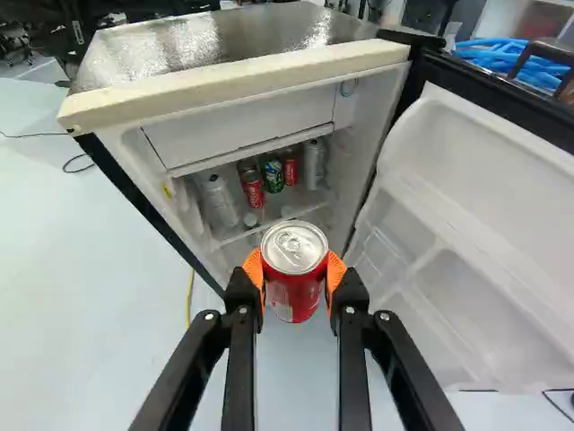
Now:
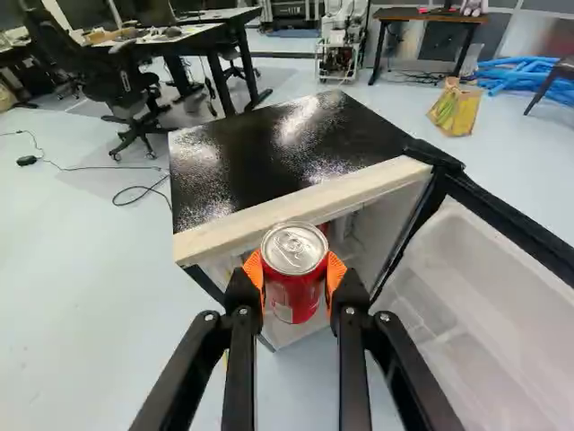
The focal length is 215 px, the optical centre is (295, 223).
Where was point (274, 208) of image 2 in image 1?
[209, 72]
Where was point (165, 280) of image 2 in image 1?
[120, 248]
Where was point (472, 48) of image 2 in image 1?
[450, 27]
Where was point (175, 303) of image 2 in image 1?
[131, 271]
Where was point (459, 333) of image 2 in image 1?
[437, 252]
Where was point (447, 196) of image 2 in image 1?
[427, 82]
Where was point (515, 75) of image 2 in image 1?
[490, 55]
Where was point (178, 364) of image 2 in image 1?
on the gripper
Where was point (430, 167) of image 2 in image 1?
[408, 48]
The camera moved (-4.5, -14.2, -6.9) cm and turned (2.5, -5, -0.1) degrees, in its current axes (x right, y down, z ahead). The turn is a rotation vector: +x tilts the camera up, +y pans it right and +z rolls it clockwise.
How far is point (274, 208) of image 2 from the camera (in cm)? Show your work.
Same point in image 1: (209, 72)
Lens distortion: small
With the camera's turn undone = (209, 72) rotated by (-2.5, 5, 0.1) degrees = (232, 90)
Parallax in y = 90 - 208 = -118 px
Pixels from centre = 90 - 223 = -133 px
Depth = (focal length * move down - pixels from centre * move ahead) / parallax = (215 * (-14.2) - (-133) * (-6.9)) / (-118) = (-3053 - 917.7) / (-118) = -3970.7 / (-118) = 33.6 cm
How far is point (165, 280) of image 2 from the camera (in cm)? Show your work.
Same point in image 1: (120, 248)
Lens distortion: small
With the camera's turn undone = (120, 248) rotated by (-2.5, 5, 0.1) degrees = (148, 255)
Parallax in y = 255 - 280 = -25 px
Pixels from centre = 255 - 223 = 32 px
Depth = (focal length * move down - pixels from centre * move ahead) / parallax = (215 * (-14.2) - 32 * (-6.9)) / (-25) = (-3053 - (-220.8)) / (-25) = -2832.2 / (-25) = 113.3 cm
